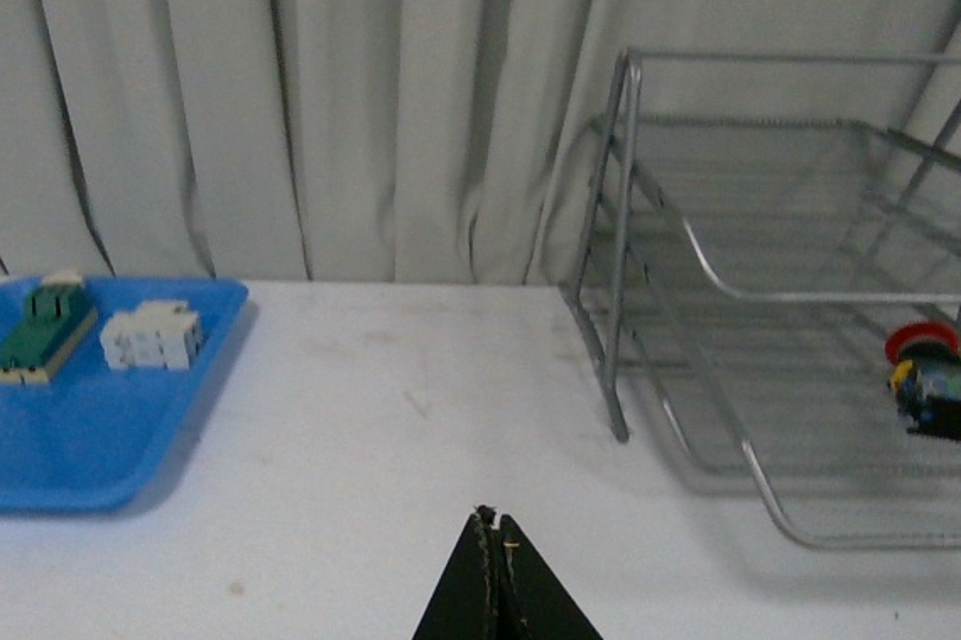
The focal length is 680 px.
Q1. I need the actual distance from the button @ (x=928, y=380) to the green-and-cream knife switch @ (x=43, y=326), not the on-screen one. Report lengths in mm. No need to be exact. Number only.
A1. 670

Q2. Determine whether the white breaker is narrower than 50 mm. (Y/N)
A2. N

